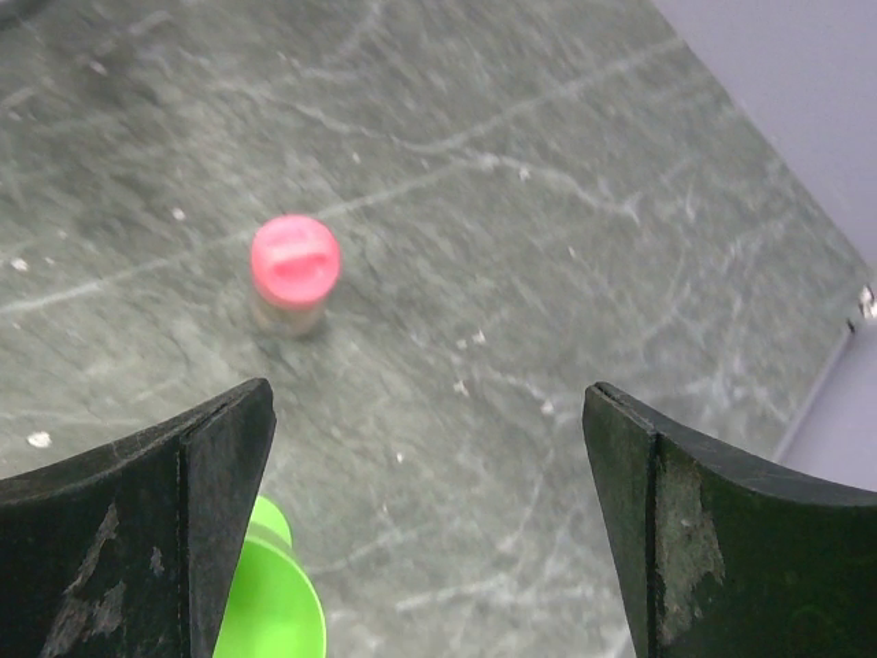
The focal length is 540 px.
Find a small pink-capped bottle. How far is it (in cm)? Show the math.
Pixel: (296, 252)
Endpoints: (252, 276), (339, 276)
Size in the image = 339 - 252 = 87 px
True size ~ 4.0 cm
Depth = focal length * true size / size in the image = 540 * 4.0 / 87 = 24.8 cm
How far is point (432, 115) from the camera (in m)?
0.432
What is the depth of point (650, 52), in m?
0.522
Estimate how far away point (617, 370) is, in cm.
44.9
